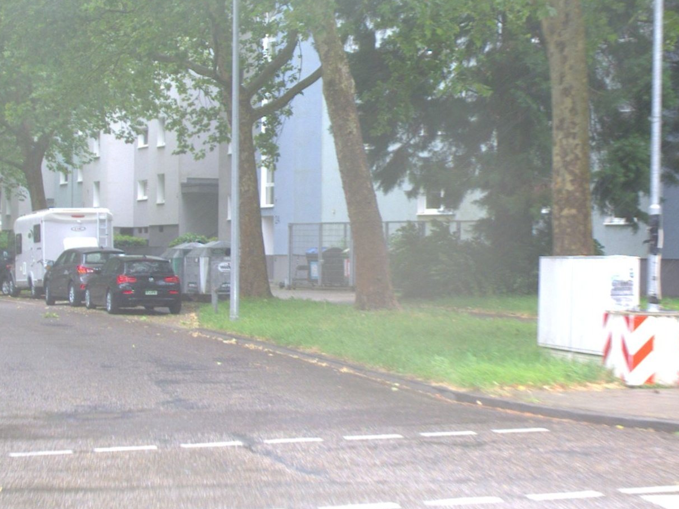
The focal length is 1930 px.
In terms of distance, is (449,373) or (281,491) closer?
(281,491)

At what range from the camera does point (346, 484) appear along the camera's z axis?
12.7 metres

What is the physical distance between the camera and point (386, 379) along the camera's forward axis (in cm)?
2266

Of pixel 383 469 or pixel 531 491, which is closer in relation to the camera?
pixel 531 491

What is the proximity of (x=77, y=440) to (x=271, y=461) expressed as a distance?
7.19 ft

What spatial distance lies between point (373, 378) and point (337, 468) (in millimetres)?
8617

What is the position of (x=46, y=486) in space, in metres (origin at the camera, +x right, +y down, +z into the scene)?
(-2.12, 1.66, 13.86)

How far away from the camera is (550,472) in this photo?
44.6 feet

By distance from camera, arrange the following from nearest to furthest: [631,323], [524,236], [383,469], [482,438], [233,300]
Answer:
[383,469] < [482,438] < [631,323] < [233,300] < [524,236]

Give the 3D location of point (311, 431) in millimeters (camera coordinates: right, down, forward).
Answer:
(-236, 1495, 16427)

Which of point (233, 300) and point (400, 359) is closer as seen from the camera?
point (400, 359)

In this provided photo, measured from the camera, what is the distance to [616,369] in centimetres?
2031

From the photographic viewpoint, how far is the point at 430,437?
624 inches

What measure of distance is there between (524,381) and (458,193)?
1396 inches

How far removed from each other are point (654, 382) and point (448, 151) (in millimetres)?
35579

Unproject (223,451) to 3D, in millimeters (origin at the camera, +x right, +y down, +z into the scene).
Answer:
(-878, 1477, 14538)

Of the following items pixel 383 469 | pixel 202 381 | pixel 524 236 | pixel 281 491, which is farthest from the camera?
pixel 524 236

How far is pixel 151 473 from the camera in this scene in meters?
13.4

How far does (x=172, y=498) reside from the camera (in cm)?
1210

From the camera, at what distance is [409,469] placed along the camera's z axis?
13.5 metres

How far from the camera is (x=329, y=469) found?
13.7 m

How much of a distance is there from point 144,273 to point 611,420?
30255 millimetres

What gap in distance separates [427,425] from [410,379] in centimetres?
521
